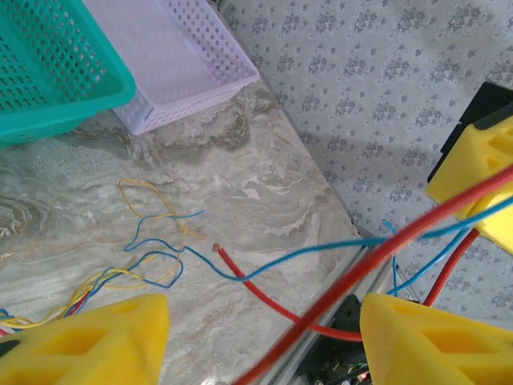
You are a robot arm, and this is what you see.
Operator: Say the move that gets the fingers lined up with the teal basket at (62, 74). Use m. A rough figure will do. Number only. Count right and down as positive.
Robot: (-0.24, -0.04)
